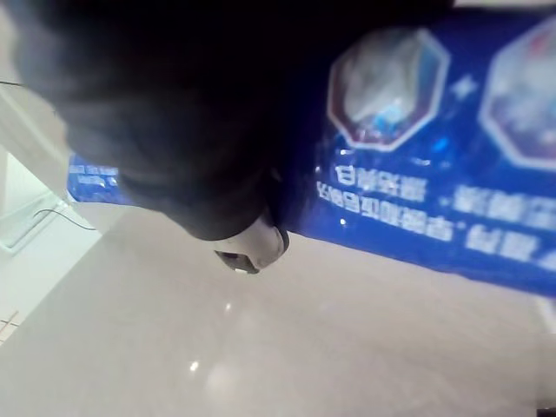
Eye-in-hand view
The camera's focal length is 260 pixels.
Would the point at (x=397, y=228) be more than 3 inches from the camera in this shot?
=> no
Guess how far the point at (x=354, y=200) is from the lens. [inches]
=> About 2.7 inches from the camera.
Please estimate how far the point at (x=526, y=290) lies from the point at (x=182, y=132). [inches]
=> About 3.3 inches.
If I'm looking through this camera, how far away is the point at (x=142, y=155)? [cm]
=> Estimated at 6.3 centimetres.
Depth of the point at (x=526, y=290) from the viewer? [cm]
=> The depth is 5.6 centimetres.
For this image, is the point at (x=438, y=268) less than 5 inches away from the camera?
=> yes
